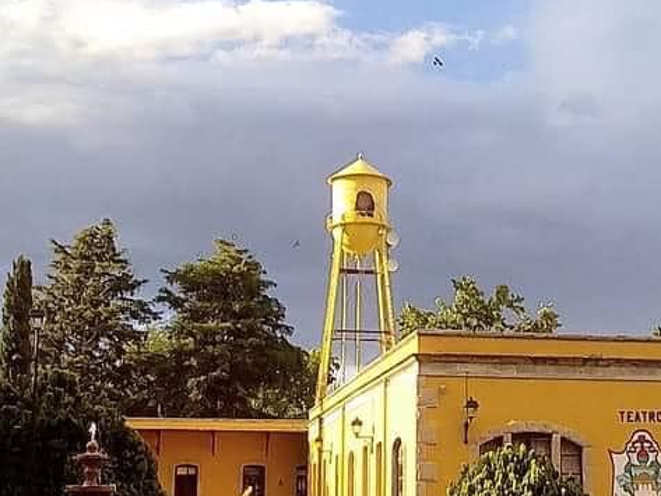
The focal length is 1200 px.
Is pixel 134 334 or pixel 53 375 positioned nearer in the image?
pixel 53 375

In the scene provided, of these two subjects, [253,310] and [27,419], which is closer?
[27,419]

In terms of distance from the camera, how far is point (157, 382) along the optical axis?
52.0m

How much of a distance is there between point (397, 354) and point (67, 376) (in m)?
7.17

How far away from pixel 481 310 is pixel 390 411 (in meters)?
24.5

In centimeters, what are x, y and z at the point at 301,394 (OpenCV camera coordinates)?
(-140, 714, 5803)

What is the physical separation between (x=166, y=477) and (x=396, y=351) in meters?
16.6

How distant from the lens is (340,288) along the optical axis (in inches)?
1339

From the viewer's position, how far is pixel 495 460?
17.4m

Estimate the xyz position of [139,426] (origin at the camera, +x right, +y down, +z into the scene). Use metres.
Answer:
(-6.08, 5.74, 38.68)

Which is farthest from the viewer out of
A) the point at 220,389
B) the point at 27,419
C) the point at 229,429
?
the point at 220,389

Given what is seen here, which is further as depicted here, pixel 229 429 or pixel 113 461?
pixel 229 429

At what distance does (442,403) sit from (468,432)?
0.80 meters

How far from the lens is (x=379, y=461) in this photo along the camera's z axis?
27.5 meters

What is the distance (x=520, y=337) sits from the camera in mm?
24413

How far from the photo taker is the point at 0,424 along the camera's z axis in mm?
20615

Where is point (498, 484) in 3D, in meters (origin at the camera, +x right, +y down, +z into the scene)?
(2.43, 3.43, 17.09)

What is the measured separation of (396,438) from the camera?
1018 inches

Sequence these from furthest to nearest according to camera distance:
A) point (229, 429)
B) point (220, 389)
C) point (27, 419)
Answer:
point (220, 389) > point (229, 429) > point (27, 419)

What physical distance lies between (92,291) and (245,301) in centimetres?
659

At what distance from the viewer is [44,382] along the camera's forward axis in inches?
860

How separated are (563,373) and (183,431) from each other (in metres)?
19.0

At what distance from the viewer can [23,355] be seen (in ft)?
84.2
